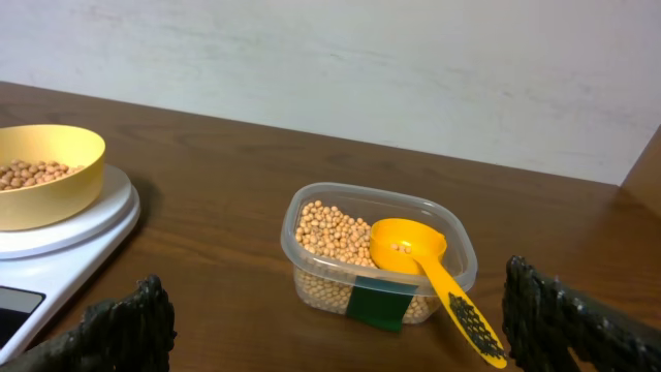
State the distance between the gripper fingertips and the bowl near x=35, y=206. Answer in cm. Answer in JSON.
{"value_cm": 27.0}
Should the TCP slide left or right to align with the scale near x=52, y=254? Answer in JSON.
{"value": "left"}
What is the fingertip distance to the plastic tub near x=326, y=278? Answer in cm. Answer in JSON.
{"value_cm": 15.3}
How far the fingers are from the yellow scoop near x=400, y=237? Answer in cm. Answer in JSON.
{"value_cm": 22.4}
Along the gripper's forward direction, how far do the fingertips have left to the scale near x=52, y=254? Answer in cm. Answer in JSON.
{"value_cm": 14.7}
